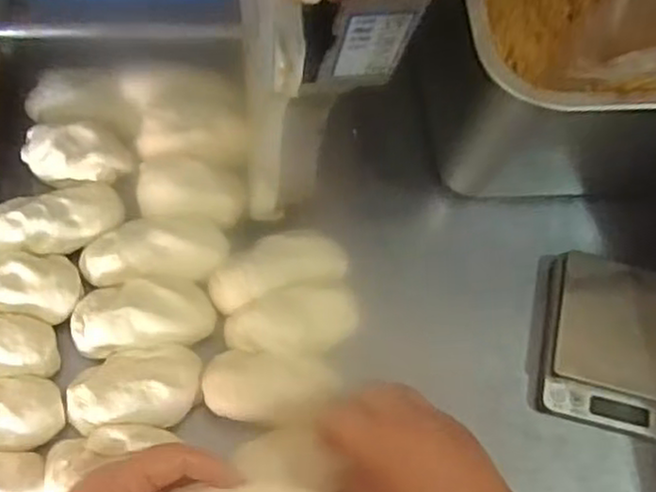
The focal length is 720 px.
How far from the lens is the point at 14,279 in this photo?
0.481 m

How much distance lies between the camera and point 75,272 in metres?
0.507

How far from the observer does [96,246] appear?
0.509m

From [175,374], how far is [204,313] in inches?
2.16

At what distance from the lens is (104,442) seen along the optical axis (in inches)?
17.42

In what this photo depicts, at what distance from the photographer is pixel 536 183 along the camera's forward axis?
59.7cm

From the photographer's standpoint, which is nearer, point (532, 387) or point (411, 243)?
point (532, 387)

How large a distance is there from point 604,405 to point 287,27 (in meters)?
0.340

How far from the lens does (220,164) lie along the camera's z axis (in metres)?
0.545

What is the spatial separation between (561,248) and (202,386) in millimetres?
295

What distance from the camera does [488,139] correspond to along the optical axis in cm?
56.4

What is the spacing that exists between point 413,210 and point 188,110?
0.742ft

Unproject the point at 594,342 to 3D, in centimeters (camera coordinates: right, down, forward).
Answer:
(18.3, 7.4, 56.3)

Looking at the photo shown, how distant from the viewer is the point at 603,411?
0.544 meters

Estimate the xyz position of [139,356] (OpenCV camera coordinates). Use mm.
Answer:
(-131, 77, 481)

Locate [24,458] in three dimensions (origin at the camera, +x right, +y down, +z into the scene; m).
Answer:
(-0.196, 0.138, 0.429)

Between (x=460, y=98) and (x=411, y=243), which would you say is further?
(x=411, y=243)

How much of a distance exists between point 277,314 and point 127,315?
0.103 metres

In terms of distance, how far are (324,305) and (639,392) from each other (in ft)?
0.755

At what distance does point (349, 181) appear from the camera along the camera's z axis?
0.713 metres
